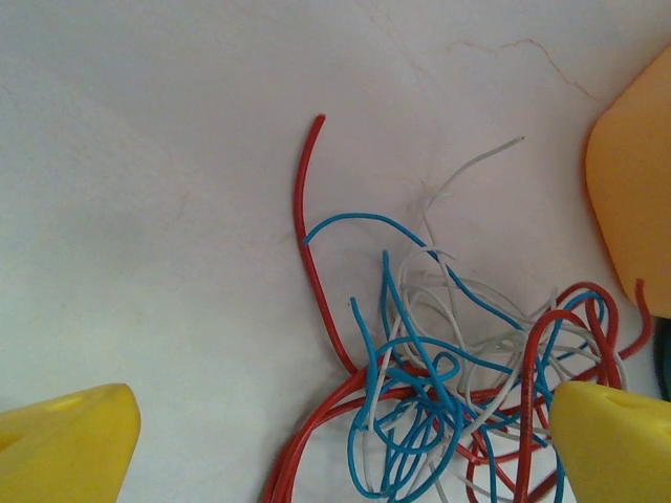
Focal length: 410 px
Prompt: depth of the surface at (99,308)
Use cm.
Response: It's 12 centimetres away.

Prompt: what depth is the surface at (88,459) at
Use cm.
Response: That's 8 centimetres.

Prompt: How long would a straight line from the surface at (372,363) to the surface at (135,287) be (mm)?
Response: Best guess: 82 millimetres.

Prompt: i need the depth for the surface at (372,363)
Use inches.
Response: Estimated at 6 inches.

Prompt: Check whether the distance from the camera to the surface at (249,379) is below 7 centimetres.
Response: no

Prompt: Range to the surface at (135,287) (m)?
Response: Close to 0.12 metres.

